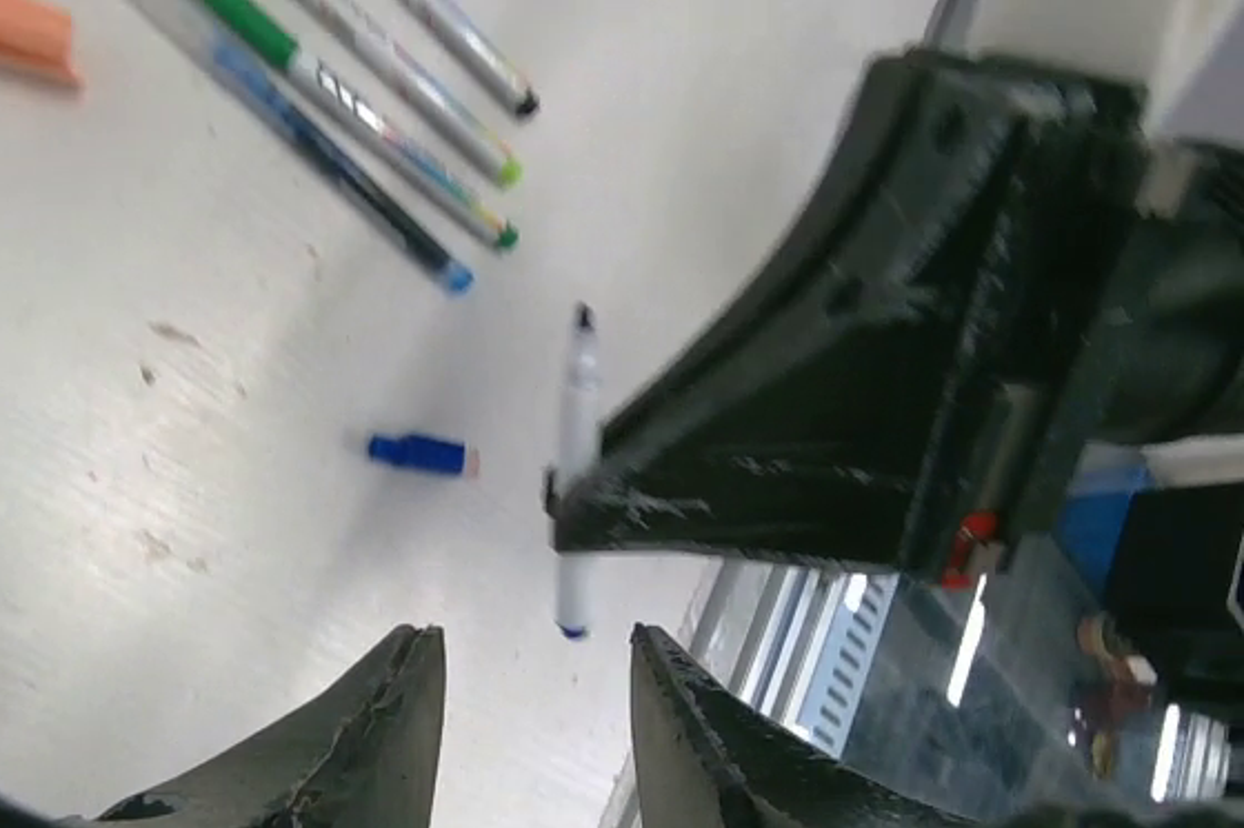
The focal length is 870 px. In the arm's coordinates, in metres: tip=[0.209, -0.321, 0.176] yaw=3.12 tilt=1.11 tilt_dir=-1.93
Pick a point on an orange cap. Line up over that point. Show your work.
Orange cap: at (16, 32)
Spot straight below the gripper: (268, 646)
Offset right in the picture ~ -0.085 m
Offset up in the picture ~ 0.167 m
Picture right, in the arm's axes = (cos(yaw), sin(yaw)) = (cos(3.12), sin(3.12)) = (-1.000, 0.022)
Picture up, in the arm's axes = (-sin(yaw), cos(yaw)) = (-0.022, -1.000)
Move = offset right * picture right + offset up * picture up = -0.085 * (-1.000, 0.022) + 0.167 * (-0.022, -1.000) = (0.081, -0.169) m
Goal = tip + move = (0.209, -0.321) + (0.081, -0.169) = (0.290, -0.490) m
Distance to move = sqrt(0.081**2 + (-0.169)**2) = 0.187 m
Lined up before the move (within 0.02 m)? 0.187 >= 0.02, so no
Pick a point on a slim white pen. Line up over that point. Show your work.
Slim white pen: at (580, 440)
Spot straight below the gripper: (268, 646)
Offset right in the picture ~ 0.028 m
Offset up in the picture ~ 0.045 m
Picture right, in the arm's axes = (cos(yaw), sin(yaw)) = (cos(3.12), sin(3.12)) = (-1.000, 0.022)
Picture up, in the arm's axes = (-sin(yaw), cos(yaw)) = (-0.022, -1.000)
Move = offset right * picture right + offset up * picture up = 0.028 * (-1.000, 0.022) + 0.045 * (-0.022, -1.000) = (-0.029, -0.044) m
Goal = tip + move = (0.209, -0.321) + (-0.029, -0.044) = (0.180, -0.365) m
Distance to move = sqrt((-0.029)**2 + (-0.044)**2) = 0.053 m
Lined up before the move (within 0.02 m)? 0.053 >= 0.02, so no
